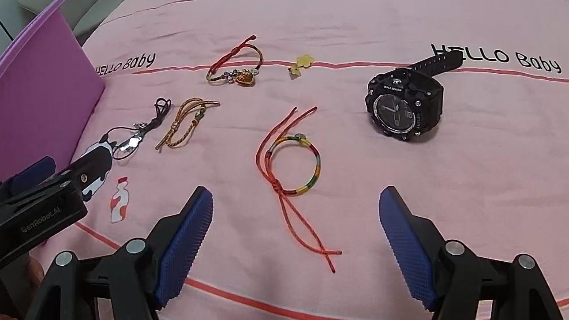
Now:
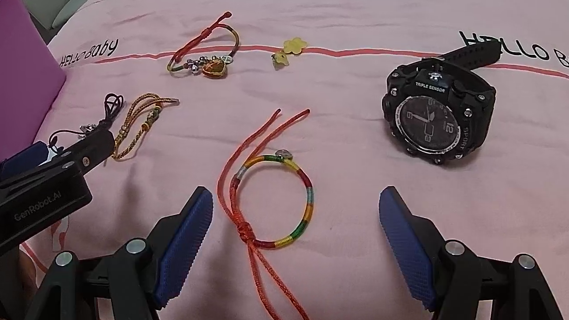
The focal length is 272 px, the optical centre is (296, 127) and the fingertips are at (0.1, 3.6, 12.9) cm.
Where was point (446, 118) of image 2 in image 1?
[406, 108]
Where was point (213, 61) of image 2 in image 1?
[243, 73]
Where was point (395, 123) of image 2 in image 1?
[374, 113]
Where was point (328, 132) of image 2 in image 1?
[329, 121]
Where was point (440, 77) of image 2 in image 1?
[400, 81]
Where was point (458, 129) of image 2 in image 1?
[413, 115]
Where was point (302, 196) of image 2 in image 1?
[313, 161]
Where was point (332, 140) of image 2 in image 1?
[332, 126]
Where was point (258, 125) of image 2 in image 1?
[281, 118]
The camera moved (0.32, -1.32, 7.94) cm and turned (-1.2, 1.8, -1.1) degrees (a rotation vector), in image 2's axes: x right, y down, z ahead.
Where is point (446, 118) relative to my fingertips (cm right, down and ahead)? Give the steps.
Same point in image 1: (406, 108)
Lens distortion: too large to triangulate
Estimated depth ≈ 12.2 cm
Right of the camera ≈ 7.6 cm
Down from the camera ≈ -0.4 cm
Offset = (right, down, depth) - fingertips = (7.6, -0.4, 12.2) - (0.1, 3.6, 12.9) = (7.5, -4.0, -0.7) cm
Between the fingers? no
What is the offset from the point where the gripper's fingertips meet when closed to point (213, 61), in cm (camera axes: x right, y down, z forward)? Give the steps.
Same point in image 1: (243, 73)
Lens distortion: too large to triangulate
Estimated depth ≈ 21.6 cm
Right of the camera ≈ -7.0 cm
Down from the camera ≈ -5.6 cm
Offset = (right, down, depth) - fingertips = (-7.0, -5.6, 21.6) - (0.1, 3.6, 12.9) = (-7.1, -9.2, 8.7) cm
Between the fingers? no
